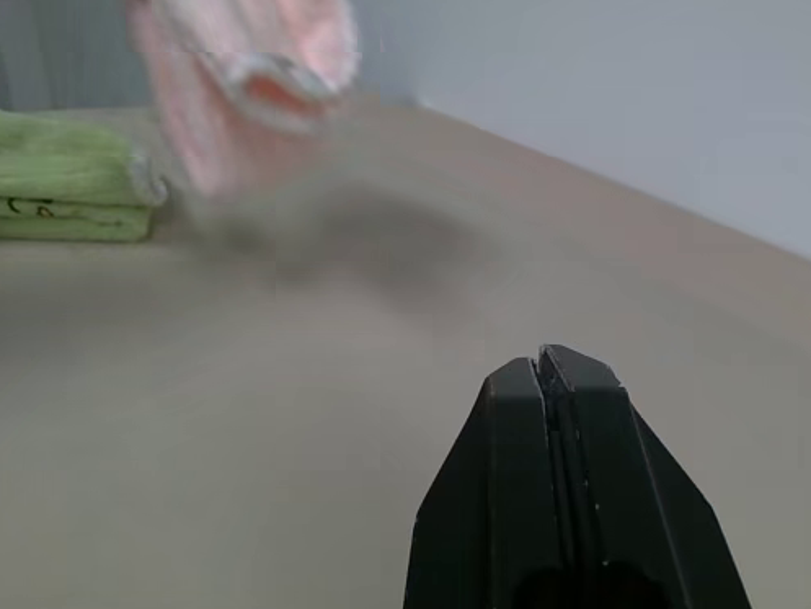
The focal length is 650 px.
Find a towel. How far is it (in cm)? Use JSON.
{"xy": [243, 30], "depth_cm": 28.0}
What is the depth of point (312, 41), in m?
0.300
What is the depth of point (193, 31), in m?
0.273
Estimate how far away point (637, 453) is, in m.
0.068
